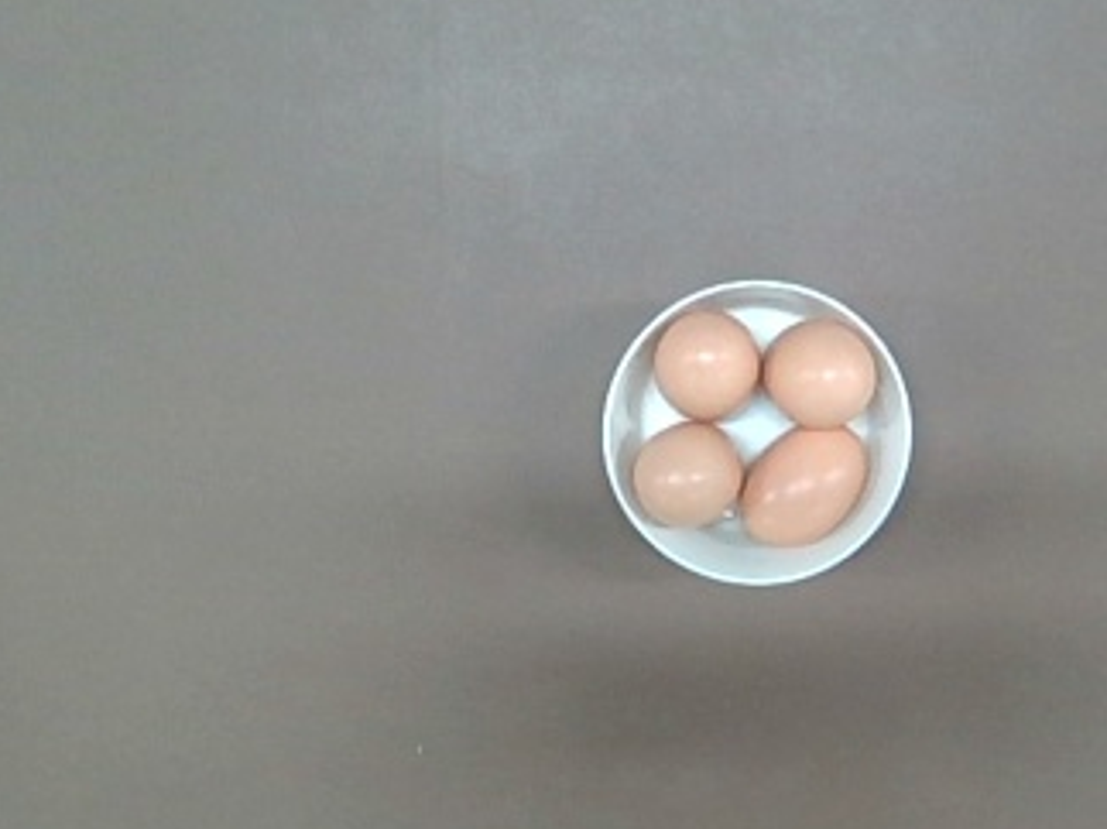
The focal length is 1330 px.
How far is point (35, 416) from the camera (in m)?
0.563
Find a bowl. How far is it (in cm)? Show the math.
Location: (721, 553)
Edges: (604, 433), (909, 433)
Size in the image = 909 − 604 = 305 px
Physical size ≈ 12.0 cm
Distance = focal length × physical size ÷ size in the image = 1330 × 12.0 ÷ 305 = 52.3 cm
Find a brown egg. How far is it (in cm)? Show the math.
Location: (820, 375)
Edges: (782, 334), (859, 412)
Size in the image = √((859 − 782)² + (412 − 334)²) = 110 px
Physical size ≈ 4.2 cm
Distance = focal length × physical size ÷ size in the image = 1330 × 4.2 ÷ 110 = 50.8 cm
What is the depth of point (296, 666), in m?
0.576
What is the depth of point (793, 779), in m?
0.581
